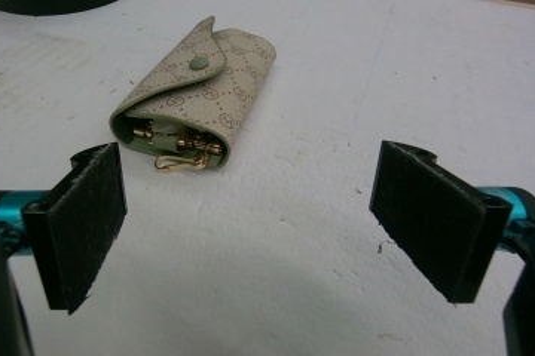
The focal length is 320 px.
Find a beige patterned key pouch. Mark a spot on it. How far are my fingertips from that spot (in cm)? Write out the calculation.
Where the fingertips would meet: pixel (247, 196), depth ≈ 11.2 cm
Beige patterned key pouch: pixel (180, 114), depth ≈ 15.1 cm
Forward = object depth − fingertip depth = 15.1 − 11.2 = 3.9 cm
Right of the fingertips ≈ -2.8 cm
Down from the fingertips ≈ -3.6 cm
Total distance = √(forward² + right² + down²) = √(3.9² + (-2.8)² + (-3.6)²) = 6.0 cm
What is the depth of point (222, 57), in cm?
17.4
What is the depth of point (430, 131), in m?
0.183
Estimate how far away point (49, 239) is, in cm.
6.7
